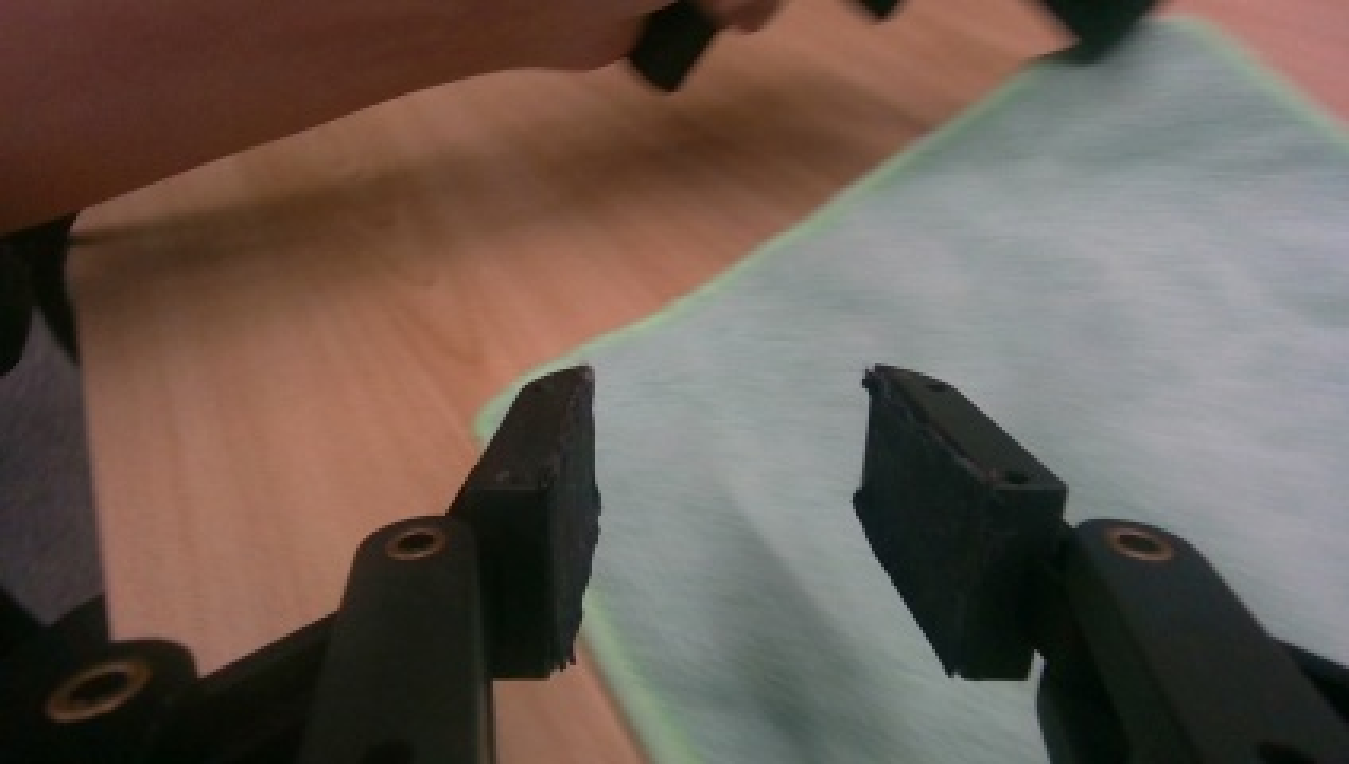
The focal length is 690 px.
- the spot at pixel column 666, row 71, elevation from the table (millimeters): 36
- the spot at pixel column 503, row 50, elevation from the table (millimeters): 49
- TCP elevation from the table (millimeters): 50
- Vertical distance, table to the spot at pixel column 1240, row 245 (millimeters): 0
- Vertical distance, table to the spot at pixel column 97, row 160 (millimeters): 43
